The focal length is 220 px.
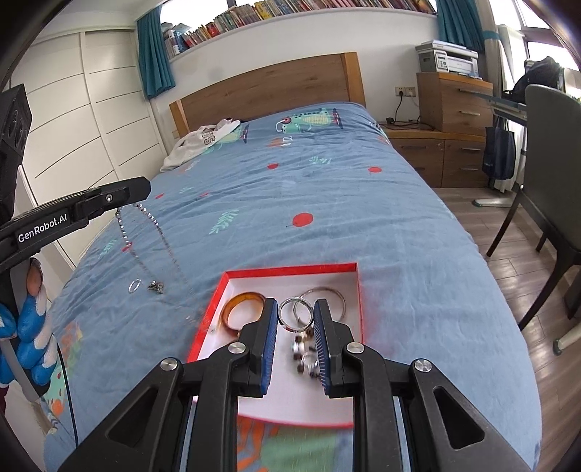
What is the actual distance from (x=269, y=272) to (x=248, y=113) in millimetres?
1620

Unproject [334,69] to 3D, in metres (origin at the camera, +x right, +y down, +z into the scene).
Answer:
(0.273, -1.268, 1.205)

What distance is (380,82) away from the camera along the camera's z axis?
125.4cm

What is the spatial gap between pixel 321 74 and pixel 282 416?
5.841ft

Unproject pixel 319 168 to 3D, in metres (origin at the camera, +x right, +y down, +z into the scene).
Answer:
(0.073, -0.247, 0.669)

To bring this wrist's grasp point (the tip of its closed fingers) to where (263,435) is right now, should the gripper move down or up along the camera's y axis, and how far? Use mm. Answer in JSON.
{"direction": "down", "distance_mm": 163}

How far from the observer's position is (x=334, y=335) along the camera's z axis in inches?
3.42

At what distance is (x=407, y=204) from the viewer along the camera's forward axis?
0.434 meters

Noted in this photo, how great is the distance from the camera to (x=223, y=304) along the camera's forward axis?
319mm

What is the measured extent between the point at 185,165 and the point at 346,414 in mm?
1382

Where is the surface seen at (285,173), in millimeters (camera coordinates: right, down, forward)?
(-34, -233, 682)

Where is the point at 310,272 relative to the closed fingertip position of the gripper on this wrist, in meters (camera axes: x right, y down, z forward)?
(0.020, -0.002, 0.184)

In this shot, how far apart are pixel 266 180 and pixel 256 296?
1.451ft

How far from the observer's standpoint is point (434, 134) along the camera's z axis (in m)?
1.121

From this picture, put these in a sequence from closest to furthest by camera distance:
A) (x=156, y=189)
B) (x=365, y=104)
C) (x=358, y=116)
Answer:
(x=156, y=189), (x=358, y=116), (x=365, y=104)

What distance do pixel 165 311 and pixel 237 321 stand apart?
0.148m

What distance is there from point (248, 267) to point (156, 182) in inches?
45.11

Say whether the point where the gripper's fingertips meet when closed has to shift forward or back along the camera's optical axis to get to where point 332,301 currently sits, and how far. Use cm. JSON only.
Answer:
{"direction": "forward", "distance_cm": 16.4}

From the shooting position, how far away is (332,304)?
290 mm

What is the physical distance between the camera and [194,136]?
4.243ft

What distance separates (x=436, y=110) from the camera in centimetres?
108.2

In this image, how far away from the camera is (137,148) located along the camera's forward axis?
1.415 metres

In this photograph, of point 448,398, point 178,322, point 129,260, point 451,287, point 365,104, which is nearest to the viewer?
point 448,398

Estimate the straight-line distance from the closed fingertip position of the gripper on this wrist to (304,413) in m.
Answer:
0.151

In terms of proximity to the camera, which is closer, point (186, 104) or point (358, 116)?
point (358, 116)

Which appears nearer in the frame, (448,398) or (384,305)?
(448,398)
